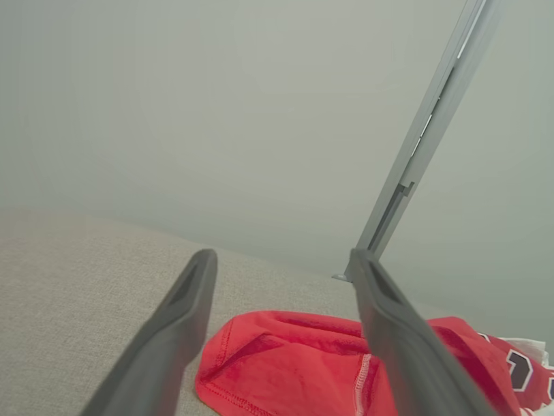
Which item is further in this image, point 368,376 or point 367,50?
point 367,50

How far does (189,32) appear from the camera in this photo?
2.063 ft

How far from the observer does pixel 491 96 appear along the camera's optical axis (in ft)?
2.235

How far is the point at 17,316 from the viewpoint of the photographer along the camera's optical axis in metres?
0.261

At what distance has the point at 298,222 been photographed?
0.754 meters

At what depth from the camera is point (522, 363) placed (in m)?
0.303

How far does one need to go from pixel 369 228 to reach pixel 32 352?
659 millimetres

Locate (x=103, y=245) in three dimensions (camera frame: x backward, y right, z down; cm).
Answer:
(-39.5, -20.2, 4.4)

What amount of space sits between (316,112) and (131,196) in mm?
428

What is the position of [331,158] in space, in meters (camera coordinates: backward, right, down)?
(-0.710, 0.115, -0.103)

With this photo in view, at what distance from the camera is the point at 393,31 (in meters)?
0.635

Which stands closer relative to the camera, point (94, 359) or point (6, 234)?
point (94, 359)

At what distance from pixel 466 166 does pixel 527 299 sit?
0.418m

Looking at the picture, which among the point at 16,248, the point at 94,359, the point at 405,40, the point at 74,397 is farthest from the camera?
the point at 405,40

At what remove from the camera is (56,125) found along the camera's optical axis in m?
0.683

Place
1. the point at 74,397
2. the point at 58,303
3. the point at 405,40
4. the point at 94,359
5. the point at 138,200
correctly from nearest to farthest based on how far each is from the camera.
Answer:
the point at 74,397, the point at 94,359, the point at 58,303, the point at 405,40, the point at 138,200

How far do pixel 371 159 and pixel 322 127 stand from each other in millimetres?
125

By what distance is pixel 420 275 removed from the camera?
80.9 centimetres

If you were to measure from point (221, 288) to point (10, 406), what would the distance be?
210 mm

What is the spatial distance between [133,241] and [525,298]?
0.937m

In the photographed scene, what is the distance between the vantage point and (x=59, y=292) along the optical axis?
29.9 cm

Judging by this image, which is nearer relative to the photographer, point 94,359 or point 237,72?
point 94,359

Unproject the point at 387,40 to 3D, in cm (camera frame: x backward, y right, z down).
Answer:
(-64.0, 20.7, -31.3)
